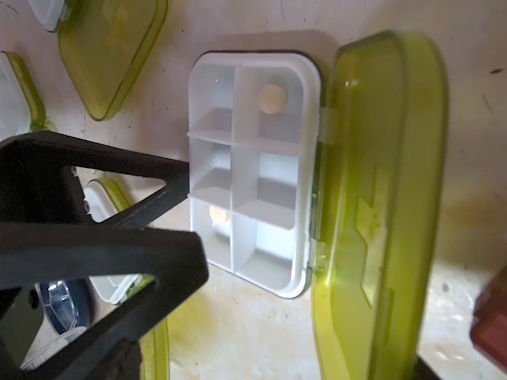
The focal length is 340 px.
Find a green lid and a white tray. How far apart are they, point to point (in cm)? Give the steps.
Green lid: pixel (116, 2), depth ≈ 20.1 cm
White tray: pixel (252, 149), depth ≈ 14.3 cm
Difference across the image ≈ 11.6 cm
Depth difference = 20.1 - 14.3 = 5.8 cm
Total distance = √(difference across the image² + depth difference²) = √(11.6² + 5.8²) = 13.0 cm
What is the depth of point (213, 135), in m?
0.153
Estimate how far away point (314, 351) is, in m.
0.161
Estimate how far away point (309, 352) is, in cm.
16.3
